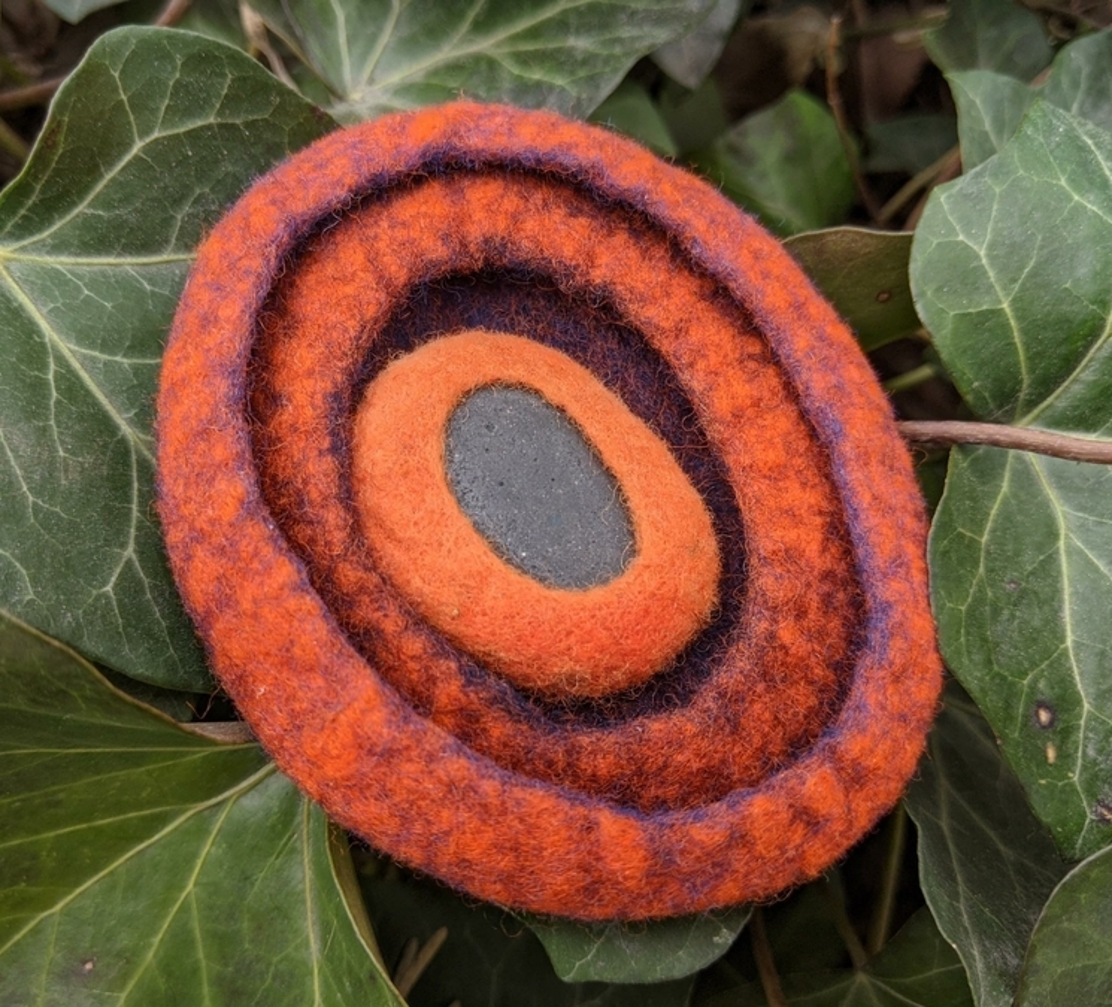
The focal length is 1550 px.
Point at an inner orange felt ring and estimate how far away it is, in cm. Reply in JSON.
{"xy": [481, 576], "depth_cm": 16.7}
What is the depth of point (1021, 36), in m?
0.277
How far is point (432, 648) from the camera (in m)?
0.164
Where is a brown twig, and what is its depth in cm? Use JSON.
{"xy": [842, 117], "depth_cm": 28.2}
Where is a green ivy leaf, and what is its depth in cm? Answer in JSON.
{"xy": [636, 948], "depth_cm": 18.2}
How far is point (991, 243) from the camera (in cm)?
21.0
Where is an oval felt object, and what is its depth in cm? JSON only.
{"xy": [690, 378], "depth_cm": 18.6}
